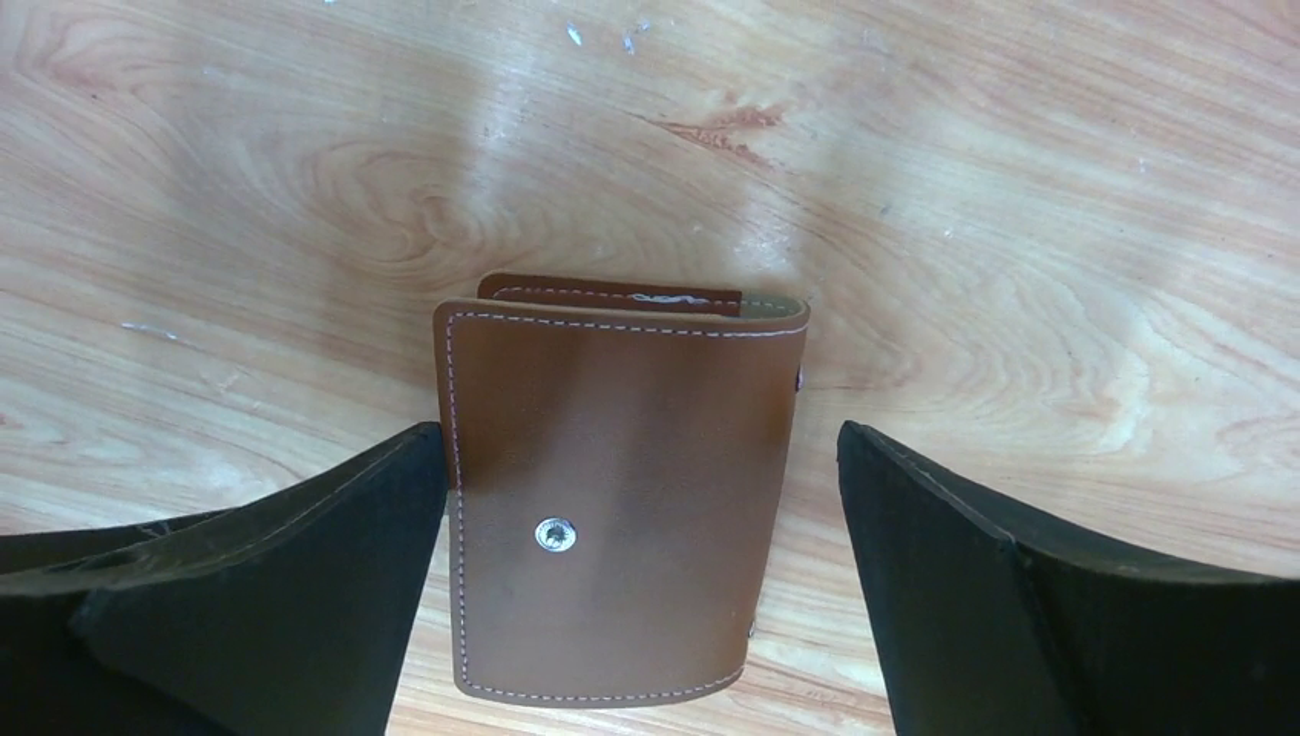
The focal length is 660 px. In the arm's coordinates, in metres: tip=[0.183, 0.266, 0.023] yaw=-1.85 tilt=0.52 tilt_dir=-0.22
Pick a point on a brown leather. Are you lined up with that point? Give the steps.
Brown leather: pixel (615, 384)
Where the gripper would land: (617, 444)
Gap right in the picture ~ 0.001 m
Gap up in the picture ~ 0.019 m
Picture right, in the arm's axes = (cos(yaw), sin(yaw)) = (cos(-1.85), sin(-1.85)) = (-0.276, -0.961)
Picture up, in the arm's axes = (-sin(yaw), cos(yaw)) = (0.961, -0.276)
Move = gap right * picture right + gap up * picture up = 0.001 * (-0.276, -0.961) + 0.019 * (0.961, -0.276) = (0.018, -0.006) m
New position = tip + move = (0.183, 0.266) + (0.018, -0.006) = (0.201, 0.260) m
Distance to move = sqrt(0.018**2 + (-0.006)**2) = 0.019 m
Lined up (within 0.02 m)? 0.019 < 0.02, so yes
